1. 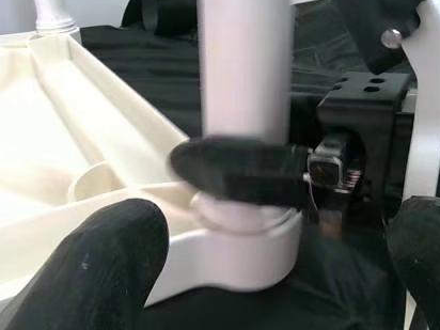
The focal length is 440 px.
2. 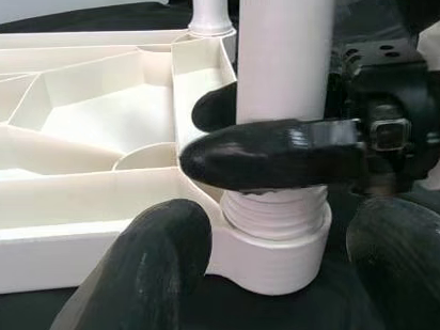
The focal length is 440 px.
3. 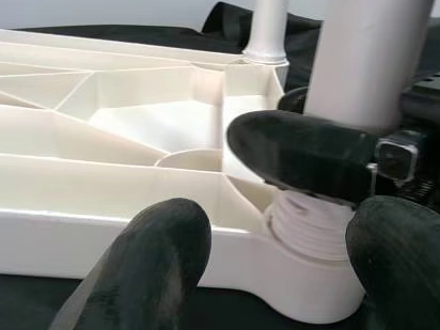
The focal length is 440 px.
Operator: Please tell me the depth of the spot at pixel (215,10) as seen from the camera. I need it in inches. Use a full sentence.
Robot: From where the picture was taken, the spot at pixel (215,10) is about 26.9 in away.
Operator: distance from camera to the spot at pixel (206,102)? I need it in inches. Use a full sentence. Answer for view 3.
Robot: Looking through the camera, the spot at pixel (206,102) is about 15.9 in away.
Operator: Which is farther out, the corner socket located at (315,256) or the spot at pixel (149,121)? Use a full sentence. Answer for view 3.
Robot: Between the corner socket located at (315,256) and the spot at pixel (149,121), the object deeper in the scene is the spot at pixel (149,121).
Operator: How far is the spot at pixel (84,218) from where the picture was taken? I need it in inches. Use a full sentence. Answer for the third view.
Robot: The spot at pixel (84,218) appears at a camera distance of 7.6 in.
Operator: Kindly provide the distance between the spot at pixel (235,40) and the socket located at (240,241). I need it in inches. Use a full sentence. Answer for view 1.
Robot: Going straight from the spot at pixel (235,40) to the socket located at (240,241) covers 3.3 in.
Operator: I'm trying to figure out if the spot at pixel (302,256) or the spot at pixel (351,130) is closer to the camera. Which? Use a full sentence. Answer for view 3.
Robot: Depth-wise, of the spot at pixel (302,256) and the spot at pixel (351,130), the nearer is the spot at pixel (351,130).
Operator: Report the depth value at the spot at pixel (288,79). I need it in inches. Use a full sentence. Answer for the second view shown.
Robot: The depth at the spot at pixel (288,79) is 6.5 in.
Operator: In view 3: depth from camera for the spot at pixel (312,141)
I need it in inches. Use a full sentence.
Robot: The distance from the camera to the spot at pixel (312,141) is 5.9 in.
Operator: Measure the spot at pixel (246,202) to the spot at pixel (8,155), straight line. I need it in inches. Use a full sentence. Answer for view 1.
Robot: The actual distance between the spot at pixel (246,202) and the spot at pixel (8,155) is close to 6.5 in.
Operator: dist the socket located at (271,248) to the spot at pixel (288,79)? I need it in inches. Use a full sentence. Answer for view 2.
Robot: Taking depth into account, the socket located at (271,248) and the spot at pixel (288,79) are 3.0 in apart.
